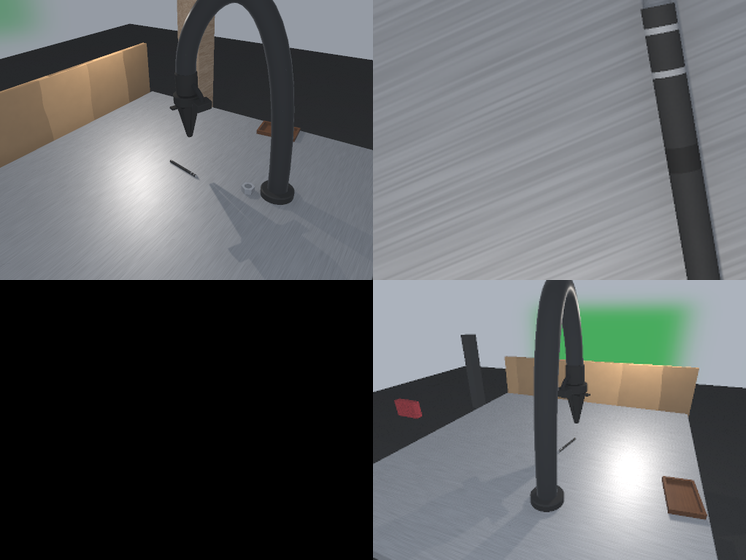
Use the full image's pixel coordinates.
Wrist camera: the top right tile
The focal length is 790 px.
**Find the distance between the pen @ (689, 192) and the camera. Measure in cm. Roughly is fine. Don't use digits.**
twenty-one centimetres

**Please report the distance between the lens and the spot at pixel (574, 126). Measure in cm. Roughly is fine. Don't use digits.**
twenty-one centimetres

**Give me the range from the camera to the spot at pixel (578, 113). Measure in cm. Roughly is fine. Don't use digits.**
twenty-one centimetres

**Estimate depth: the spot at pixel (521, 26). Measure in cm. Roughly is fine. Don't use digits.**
twenty-one centimetres

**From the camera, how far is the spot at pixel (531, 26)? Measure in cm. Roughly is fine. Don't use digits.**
twenty-one centimetres

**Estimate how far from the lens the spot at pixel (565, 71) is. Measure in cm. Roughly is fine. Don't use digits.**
twenty-one centimetres

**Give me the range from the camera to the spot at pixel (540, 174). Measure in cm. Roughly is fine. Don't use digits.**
twenty-two centimetres

